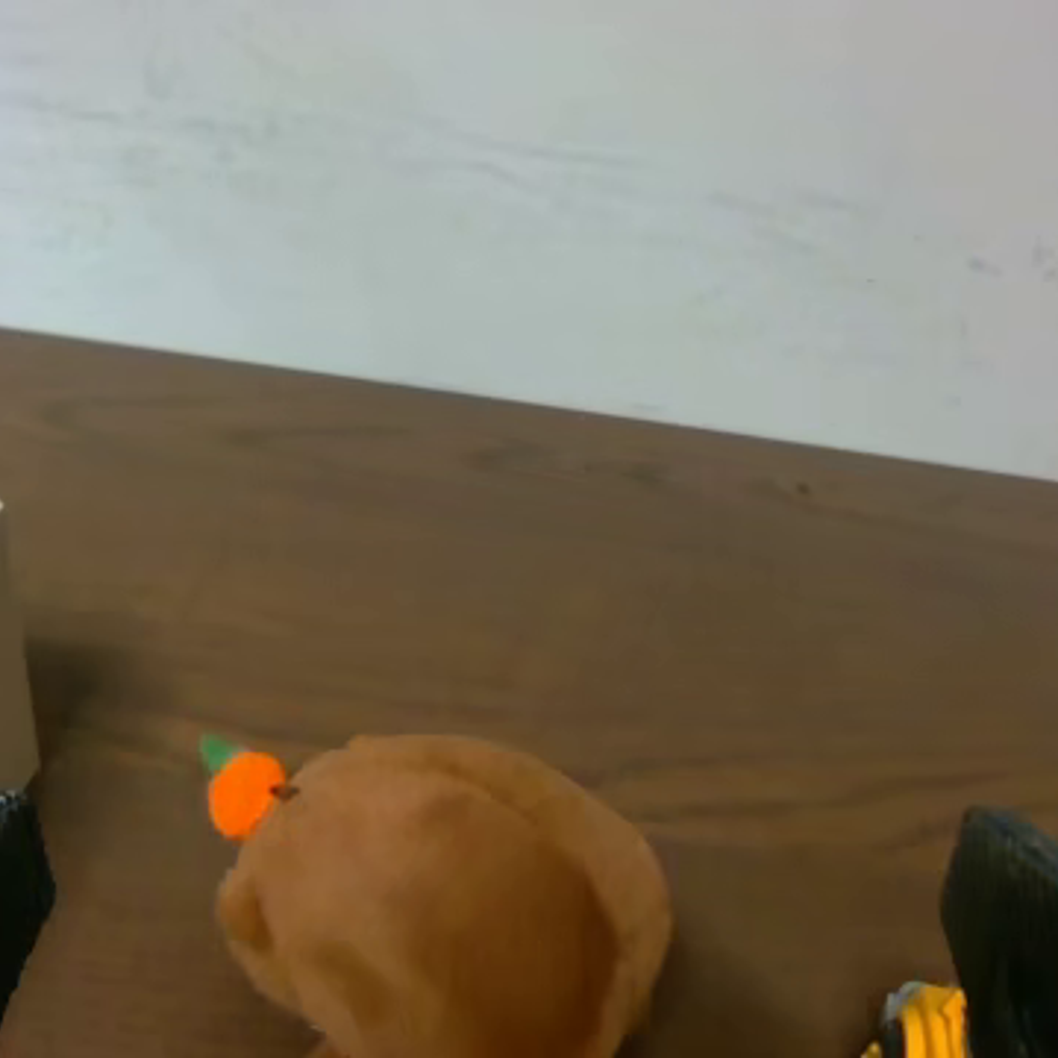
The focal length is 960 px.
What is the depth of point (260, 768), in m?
0.26
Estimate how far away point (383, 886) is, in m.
0.20
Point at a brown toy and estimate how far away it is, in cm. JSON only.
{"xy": [442, 897], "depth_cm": 19.7}
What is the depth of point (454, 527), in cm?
47.4
